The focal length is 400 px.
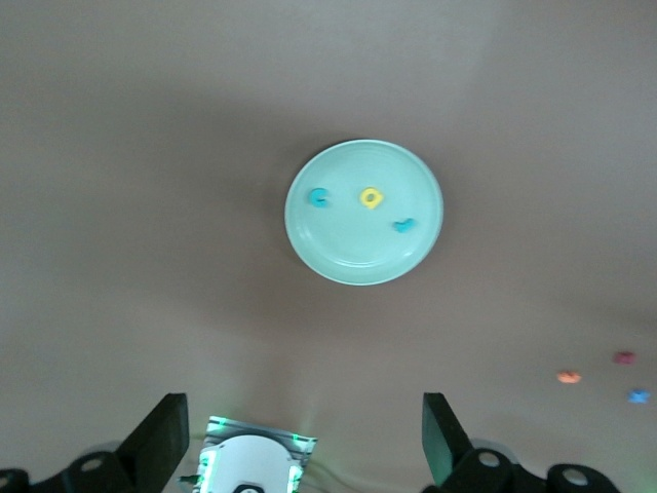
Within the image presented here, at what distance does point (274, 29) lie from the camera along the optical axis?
43.5 cm

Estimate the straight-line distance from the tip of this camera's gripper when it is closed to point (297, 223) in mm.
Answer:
371

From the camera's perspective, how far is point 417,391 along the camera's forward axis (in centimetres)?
67.8

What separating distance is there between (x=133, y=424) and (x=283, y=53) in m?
0.66

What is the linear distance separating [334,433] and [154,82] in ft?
2.05

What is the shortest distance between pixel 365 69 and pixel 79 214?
0.41 metres

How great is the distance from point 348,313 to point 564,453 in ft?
1.75

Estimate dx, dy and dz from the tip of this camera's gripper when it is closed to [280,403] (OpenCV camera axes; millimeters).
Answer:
(-77, 200, 520)

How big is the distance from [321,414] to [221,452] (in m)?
0.19

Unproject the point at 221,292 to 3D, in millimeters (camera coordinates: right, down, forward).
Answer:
(-162, 60, 583)

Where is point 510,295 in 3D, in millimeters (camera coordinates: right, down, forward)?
(268, 66, 594)

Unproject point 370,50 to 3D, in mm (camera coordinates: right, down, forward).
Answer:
(43, -226, 447)

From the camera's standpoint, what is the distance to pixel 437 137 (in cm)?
49.1

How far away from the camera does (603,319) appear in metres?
0.62

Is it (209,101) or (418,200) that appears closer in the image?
(209,101)

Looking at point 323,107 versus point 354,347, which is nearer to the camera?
point 323,107

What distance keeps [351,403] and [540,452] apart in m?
0.39

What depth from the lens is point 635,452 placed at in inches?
29.71

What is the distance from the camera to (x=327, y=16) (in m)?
0.43

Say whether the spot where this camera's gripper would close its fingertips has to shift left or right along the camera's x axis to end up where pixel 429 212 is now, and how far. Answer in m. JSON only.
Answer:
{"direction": "right", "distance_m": 0.138}

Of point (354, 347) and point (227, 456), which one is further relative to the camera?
point (227, 456)

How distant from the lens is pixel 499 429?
72.3 centimetres

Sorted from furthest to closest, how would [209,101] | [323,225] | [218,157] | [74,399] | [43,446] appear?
[43,446]
[74,399]
[323,225]
[218,157]
[209,101]

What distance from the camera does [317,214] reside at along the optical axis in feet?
1.73

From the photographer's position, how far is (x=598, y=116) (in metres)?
0.48

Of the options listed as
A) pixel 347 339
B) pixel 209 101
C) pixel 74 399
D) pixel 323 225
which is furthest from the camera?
pixel 74 399

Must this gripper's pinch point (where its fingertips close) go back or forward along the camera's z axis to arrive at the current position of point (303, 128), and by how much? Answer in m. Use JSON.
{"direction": "forward", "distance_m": 0.319}
